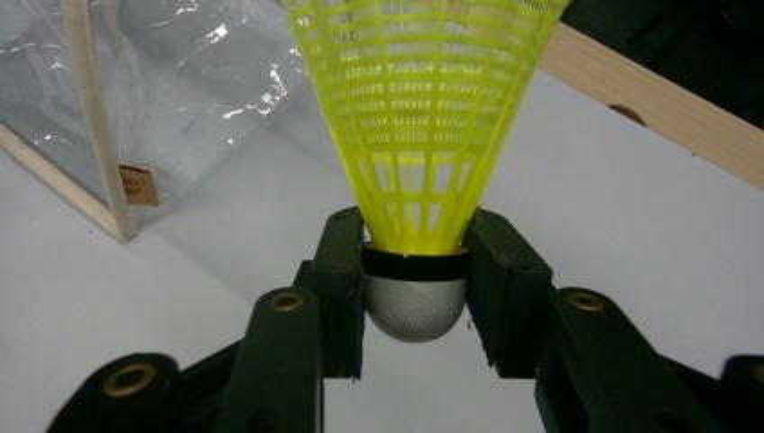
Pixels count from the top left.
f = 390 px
Which one is less deep in the scene, the pale wooden strip near (723, 139) or the small brown tag near (136, 175)? -> the small brown tag
To pick up the small brown tag near (136, 175), how wide is it across? -> 0.7 inches
